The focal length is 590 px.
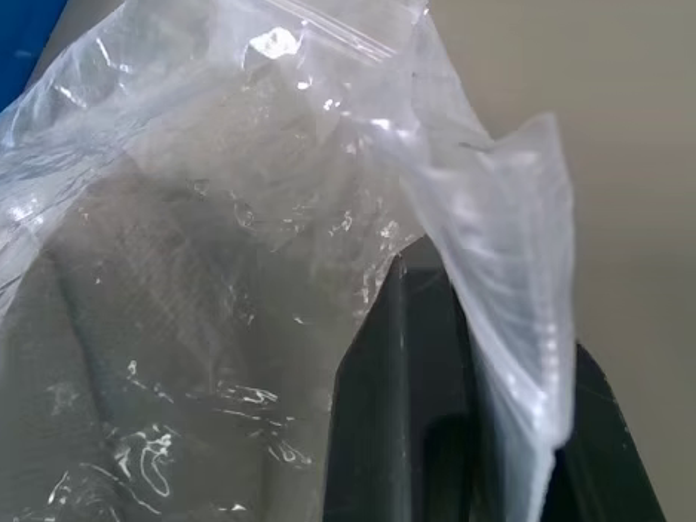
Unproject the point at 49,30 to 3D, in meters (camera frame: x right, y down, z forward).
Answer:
(-0.159, -0.124, 0.317)

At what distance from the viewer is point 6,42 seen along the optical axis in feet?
1.006

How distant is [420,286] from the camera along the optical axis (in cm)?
6.8

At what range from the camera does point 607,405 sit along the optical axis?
0.210 feet

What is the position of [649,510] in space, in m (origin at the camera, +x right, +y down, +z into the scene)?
(0.031, 0.026, 0.058)

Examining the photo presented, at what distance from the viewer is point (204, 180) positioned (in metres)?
0.118

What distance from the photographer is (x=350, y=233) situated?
10.3 cm

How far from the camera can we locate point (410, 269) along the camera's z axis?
71 millimetres

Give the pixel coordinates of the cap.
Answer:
[104,375]

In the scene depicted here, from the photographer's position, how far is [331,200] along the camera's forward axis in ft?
0.349

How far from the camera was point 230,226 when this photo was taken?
11.3 centimetres
